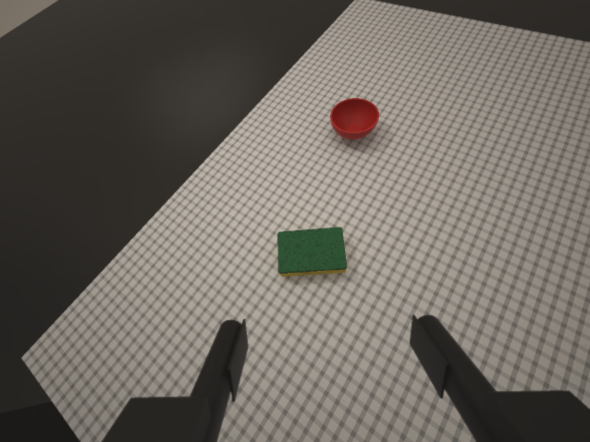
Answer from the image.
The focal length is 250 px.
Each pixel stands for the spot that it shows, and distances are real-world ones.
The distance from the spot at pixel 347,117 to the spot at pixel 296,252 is 30.7 centimetres.
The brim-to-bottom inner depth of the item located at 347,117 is 4.0 centimetres.
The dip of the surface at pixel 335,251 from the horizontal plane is 0 degrees.
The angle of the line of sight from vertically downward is 26 degrees.
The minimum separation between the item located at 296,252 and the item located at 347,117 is 18.0 centimetres.
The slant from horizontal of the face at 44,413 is 90 degrees.
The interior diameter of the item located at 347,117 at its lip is 8.3 centimetres.
